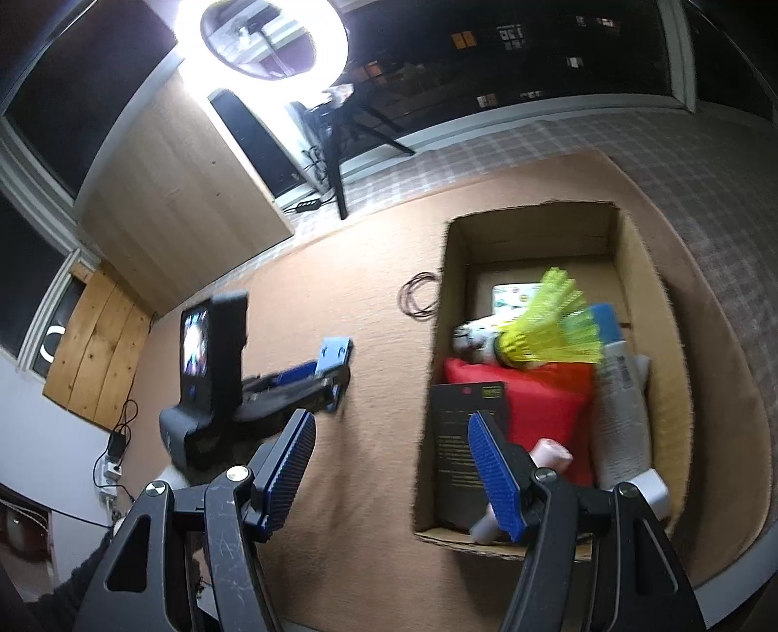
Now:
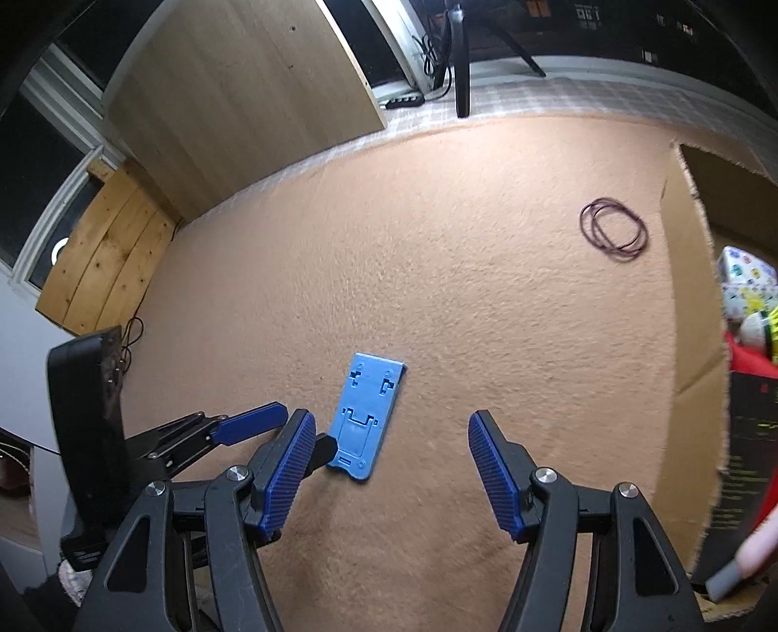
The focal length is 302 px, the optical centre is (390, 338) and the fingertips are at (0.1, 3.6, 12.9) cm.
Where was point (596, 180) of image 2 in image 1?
[420, 257]
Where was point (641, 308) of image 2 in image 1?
[431, 350]
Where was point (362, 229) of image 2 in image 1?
[275, 326]
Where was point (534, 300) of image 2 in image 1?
[363, 361]
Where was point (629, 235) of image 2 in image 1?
[432, 298]
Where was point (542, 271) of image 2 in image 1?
[370, 340]
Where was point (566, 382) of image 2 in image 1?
[379, 406]
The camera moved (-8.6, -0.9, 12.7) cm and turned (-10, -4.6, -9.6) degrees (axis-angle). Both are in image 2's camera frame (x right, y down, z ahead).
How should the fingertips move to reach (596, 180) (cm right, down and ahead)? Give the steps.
Match in image 1: (420, 257)
Lens distortion: too large to triangulate
Depth by eye ≈ 17.1 cm
Right of the camera ≈ 16.2 cm
Down from the camera ≈ -12.4 cm
From the fingertips = (right, down, depth) - fingertips = (16.2, -12.4, 17.1) - (0.1, 3.6, 12.9) = (16.1, -16.0, 4.2) cm
Is that point where the fingertips would close? no
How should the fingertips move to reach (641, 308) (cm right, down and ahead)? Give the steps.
Match in image 1: (431, 350)
Lens distortion: too large to triangulate
Depth by eye ≈ 12.9 cm
Right of the camera ≈ 14.6 cm
Down from the camera ≈ -1.7 cm
From the fingertips = (right, down, depth) - fingertips = (14.6, -1.7, 12.9) - (0.1, 3.6, 12.9) = (14.5, -5.3, 0.0) cm
Is that point where the fingertips would close? no
